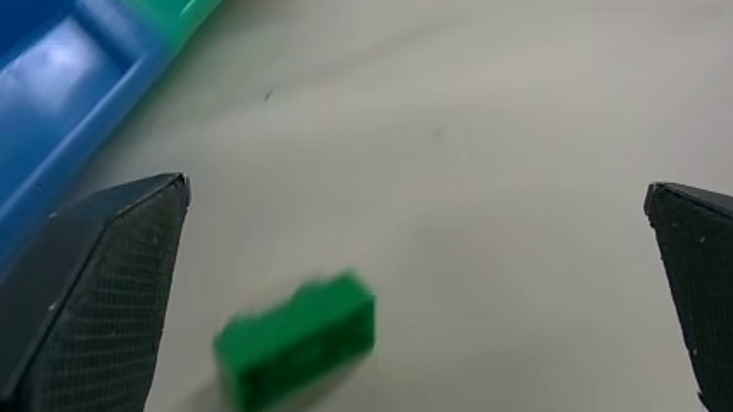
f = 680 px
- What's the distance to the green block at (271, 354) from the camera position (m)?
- About 0.125 m
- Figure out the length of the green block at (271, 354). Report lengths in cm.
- About 3.2 cm
